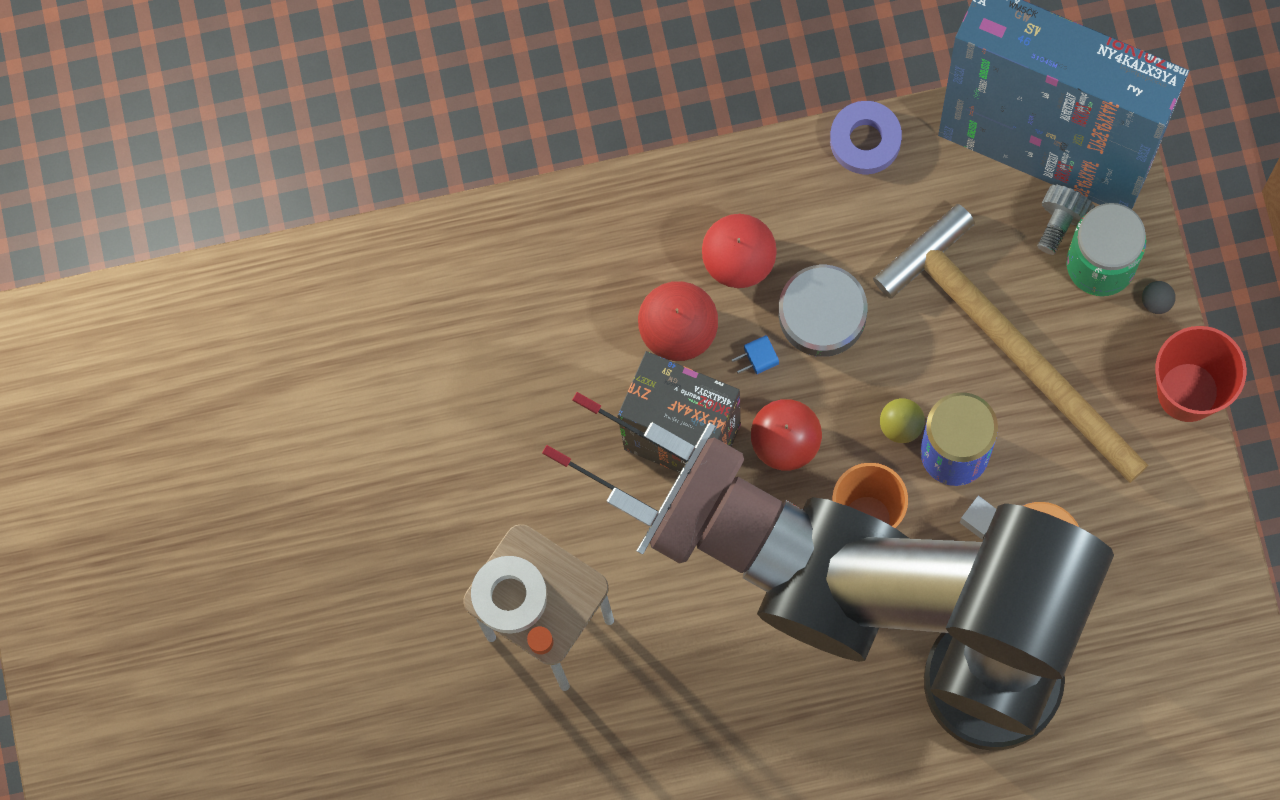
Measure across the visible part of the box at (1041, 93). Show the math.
Real size ~ 20.2 cm
Endpoints: (952, 56), (1159, 143)
Size in the image = sqrt((1159 - 952)**2 + (143 - 56)**2) = 225 px
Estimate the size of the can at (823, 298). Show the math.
Real size ~ 8.9 cm
Endpoints: (823, 265), (823, 356)
Size in the image = 356 - 265 = 91 px
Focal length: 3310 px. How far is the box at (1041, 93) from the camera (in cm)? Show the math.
Distance from the camera = focal length * real size / size in the image = 3310 * 20.2 / 225 = 297.2 cm
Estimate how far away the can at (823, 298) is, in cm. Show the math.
Distance from the camera = focal length * real size / size in the image = 3310 * 8.9 / 91 = 323.7 cm
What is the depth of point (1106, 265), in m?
3.101
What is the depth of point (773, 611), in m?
2.775
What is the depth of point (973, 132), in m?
3.185
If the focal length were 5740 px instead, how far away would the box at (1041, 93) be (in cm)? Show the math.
Distance from the camera = focal length * real size / size in the image = 5740 * 20.2 / 225 = 515.3 cm
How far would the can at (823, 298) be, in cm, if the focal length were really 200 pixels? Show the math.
Distance from the camera = focal length * real size / size in the image = 200 * 8.9 / 91 = 19.6 cm
